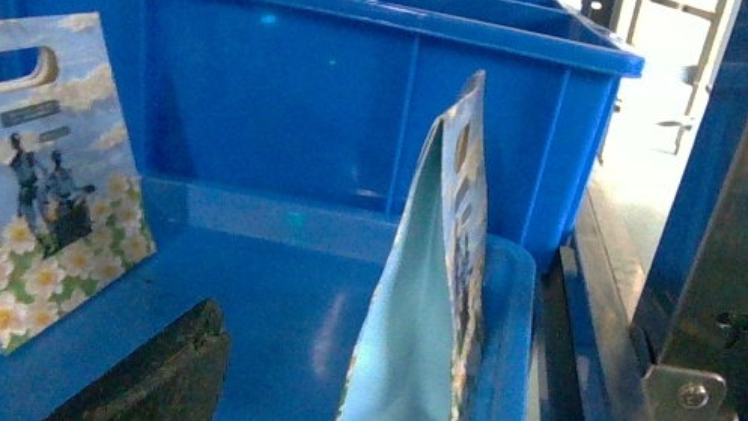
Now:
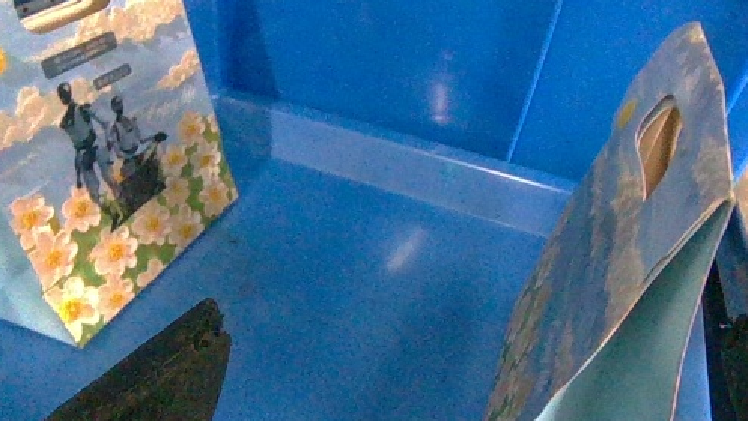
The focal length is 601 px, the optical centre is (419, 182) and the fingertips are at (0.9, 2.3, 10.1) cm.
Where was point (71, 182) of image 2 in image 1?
[13, 211]
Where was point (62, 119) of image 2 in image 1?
[12, 160]
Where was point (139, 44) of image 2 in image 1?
[78, 112]
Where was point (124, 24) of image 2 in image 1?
[67, 96]
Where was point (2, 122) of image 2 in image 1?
out of view
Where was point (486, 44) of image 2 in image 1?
[363, 120]
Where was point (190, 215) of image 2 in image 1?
[112, 258]
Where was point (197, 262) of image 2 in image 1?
[116, 297]
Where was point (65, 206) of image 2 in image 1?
[6, 229]
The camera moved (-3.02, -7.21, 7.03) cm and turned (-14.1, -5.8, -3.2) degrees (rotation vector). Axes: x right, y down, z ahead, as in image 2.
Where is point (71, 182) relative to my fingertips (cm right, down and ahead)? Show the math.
In image 1: (13, 211)
Lens distortion: small
Without the rotation = (13, 211) rotated by (14.1, 5.8, 3.2) degrees = (92, 44)
Disparity in y = 44 − 182 = -138 px
Pixels from centre = 44 − 182 = -138 px
Depth = (focal length × move down − pixels from centre × move ahead) ÷ disparity = (601 × (-7.21) − (-138) × 7.03) ÷ (-138) = (-4333.21 − (-970.14)) ÷ (-138) = -3363.07 ÷ (-138) = 24.4 cm
Right of the camera = (x − centre x) × depth ÷ focal length = (71 − 419) × 24.4 ÷ 601 = -14.1 cm
Down from the camera = (y − centre y) × depth ÷ focal length = (182 − 182) × 24.4 ÷ 601 = 0.0 cm
From the fingertips = (right, down, depth) − fingertips = (-14.1, 0.0, 24.4) − (0.9, 2.3, 10.1) = (-15.0, -2.3, 14.3) cm
Would closing now pinch that exact spot? no
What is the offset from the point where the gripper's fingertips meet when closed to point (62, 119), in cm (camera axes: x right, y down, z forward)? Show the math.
In image 1: (12, 160)
Lens distortion: small
Without the rotation = (12, 160) rotated by (14.1, 5.8, 3.2) degrees = (86, -8)
Disparity in y = -8 − 119 = -127 px
Pixels from centre = -8 − 182 = -190 px
Depth = (focal length × move down − pixels from centre × move ahead) ÷ disparity = (601 × (-7.21) − (-190) × 7.03) ÷ (-127) = (-4333.21 − (-1335.7)) ÷ (-127) = -2997.51 ÷ (-127) = 23.6 cm
Right of the camera = (x − centre x) × depth ÷ focal length = (62 − 419) × 23.6 ÷ 601 = -14.0 cm
Down from the camera = (y − centre y) × depth ÷ focal length = (119 − 182) × 23.6 ÷ 601 = -2.5 cm
From the fingertips = (right, down, depth) − fingertips = (-14.0, -2.5, 23.6) − (0.9, 2.3, 10.1) = (-14.9, -4.8, 13.5) cm
Would closing now pinch that exact spot? no
